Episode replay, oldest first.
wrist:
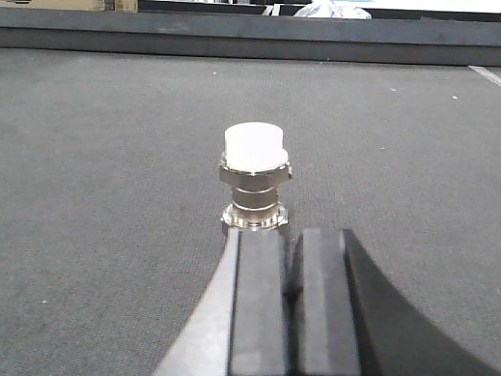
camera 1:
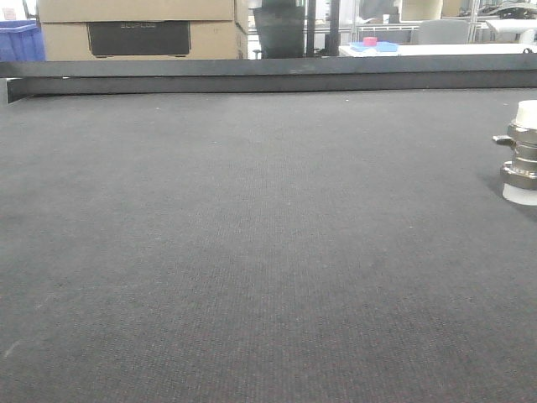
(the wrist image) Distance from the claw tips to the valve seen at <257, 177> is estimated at 21.1 cm.
